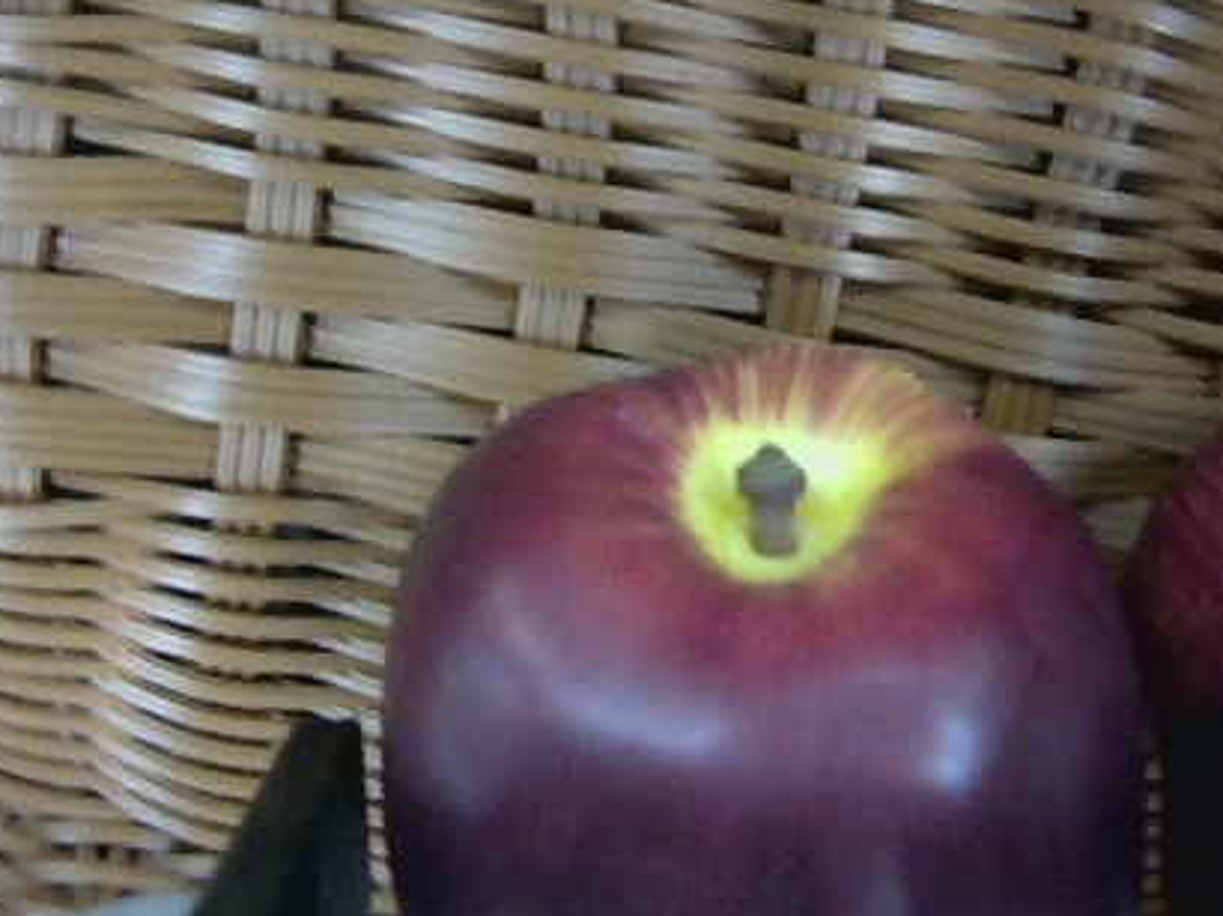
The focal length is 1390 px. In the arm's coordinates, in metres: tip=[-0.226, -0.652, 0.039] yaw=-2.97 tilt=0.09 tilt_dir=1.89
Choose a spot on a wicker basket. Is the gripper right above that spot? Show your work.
Wicker basket: pixel (311, 1)
Spot straight below the gripper: (737, 634)
Error right in the picture ~ -0.050 m
Error up in the picture ~ 0.086 m
Picture right, in the arm's axes = (cos(yaw), sin(yaw)) = (cos(-2.97), sin(-2.97)) = (-0.985, -0.171)
Picture up, in the arm's axes = (-sin(yaw), cos(yaw)) = (0.171, -0.985)
Move = error right * picture right + error up * picture up = -0.050 * (-0.985, -0.171) + 0.086 * (0.171, -0.985) = (0.064, -0.076) m
New position = tip + move = (-0.226, -0.652) + (0.064, -0.076) = (-0.162, -0.728) m
Distance to move = sqrt(0.064**2 + (-0.076)**2) = 0.099 m
Lined up (within 0.02 m)? 0.099 >= 0.02, so no
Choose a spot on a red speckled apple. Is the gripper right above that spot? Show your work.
Red speckled apple: pixel (762, 678)
Spot straight below the gripper: (737, 634)
Error right in the picture ~ -0.002 m
Error up in the picture ~ 0.027 m (measured in the arm's xy plane; from this camera angle, the point appears below the landing spot)
Picture right, in the arm's axes = (cos(yaw), sin(yaw)) = (cos(-2.97), sin(-2.97)) = (-0.985, -0.171)
Picture up, in the arm's axes = (-sin(yaw), cos(yaw)) = (0.171, -0.985)
Move = error right * picture right + error up * picture up = -0.002 * (-0.985, -0.171) + 0.027 * (0.171, -0.985) = (0.007, -0.026) m
New position = tip + move = (-0.226, -0.652) + (0.007, -0.026) = (-0.219, -0.678) m
Distance to move = sqrt(0.007**2 + (-0.026)**2) = 0.027 m
Lined up (within 0.02 m)? 0.027 >= 0.02, so no
